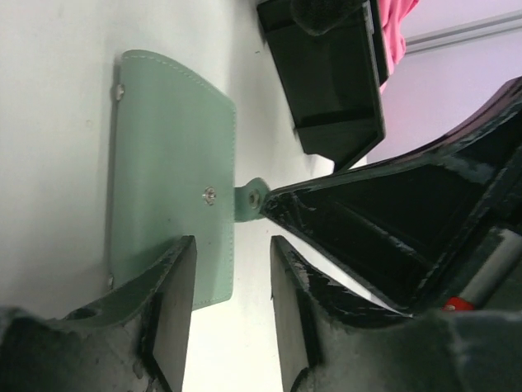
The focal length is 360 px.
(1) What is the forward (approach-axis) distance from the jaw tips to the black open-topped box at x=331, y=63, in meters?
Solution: For the fingertips to be even with the black open-topped box at x=331, y=63, the arm must advance 0.178 meters.
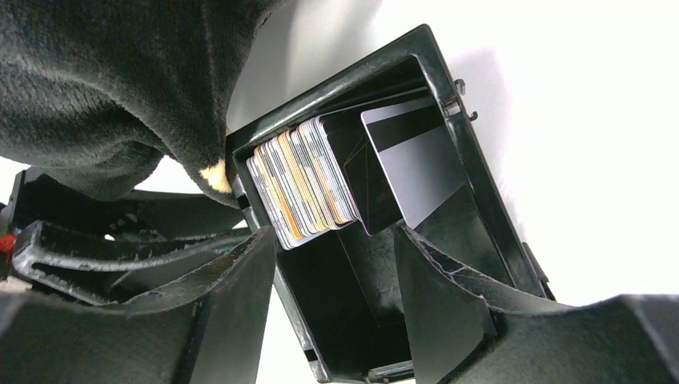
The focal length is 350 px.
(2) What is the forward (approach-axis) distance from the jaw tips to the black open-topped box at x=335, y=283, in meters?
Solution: For the fingertips to be even with the black open-topped box at x=335, y=283, the arm must advance 0.016 meters.
